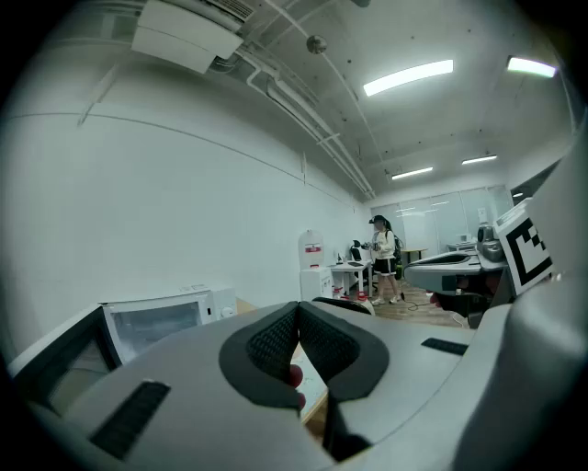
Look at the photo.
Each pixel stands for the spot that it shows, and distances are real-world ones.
Q: How much distance lies between pixel (256, 314) and pixel (274, 325), point to point?
A: 16mm
Q: Depth reading at pixel (310, 246)?
A: 1685mm
Q: I'd like to know which is nearer the camera: pixel (231, 189) or pixel (274, 325).
A: Pixel (274, 325)
